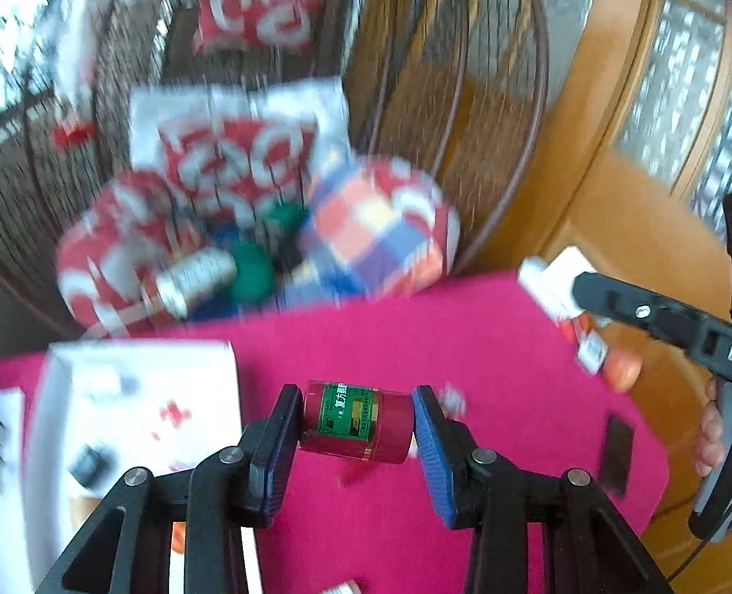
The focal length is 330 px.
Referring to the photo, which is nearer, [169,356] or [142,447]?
[142,447]

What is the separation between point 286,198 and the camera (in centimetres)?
71.0

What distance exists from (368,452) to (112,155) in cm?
79.1

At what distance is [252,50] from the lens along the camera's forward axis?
62.5 centimetres

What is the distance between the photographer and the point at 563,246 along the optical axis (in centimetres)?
63.0

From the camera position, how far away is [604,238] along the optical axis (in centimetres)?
53.7

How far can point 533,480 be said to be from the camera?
0.070 m

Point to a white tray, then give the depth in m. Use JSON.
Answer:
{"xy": [146, 395], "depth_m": 0.308}

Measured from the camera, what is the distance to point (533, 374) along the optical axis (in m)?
0.483

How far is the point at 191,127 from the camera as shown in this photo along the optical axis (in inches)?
23.05

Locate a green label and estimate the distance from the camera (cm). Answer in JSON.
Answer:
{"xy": [357, 422], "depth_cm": 10.4}

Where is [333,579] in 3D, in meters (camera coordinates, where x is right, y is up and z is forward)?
(-0.029, -0.274, 0.229)

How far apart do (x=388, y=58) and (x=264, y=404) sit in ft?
2.719

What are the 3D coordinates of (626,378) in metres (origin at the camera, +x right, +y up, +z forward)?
(0.497, -0.144, 0.461)

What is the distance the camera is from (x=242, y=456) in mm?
75

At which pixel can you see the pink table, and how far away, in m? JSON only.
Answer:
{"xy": [497, 351], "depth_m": 0.500}

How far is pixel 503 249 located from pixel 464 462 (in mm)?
760

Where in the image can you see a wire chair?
(539, 75)

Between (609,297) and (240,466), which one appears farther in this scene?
(609,297)

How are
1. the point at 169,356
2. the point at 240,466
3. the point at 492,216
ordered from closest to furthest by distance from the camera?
the point at 240,466 → the point at 169,356 → the point at 492,216

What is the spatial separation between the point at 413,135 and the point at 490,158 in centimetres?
22.2
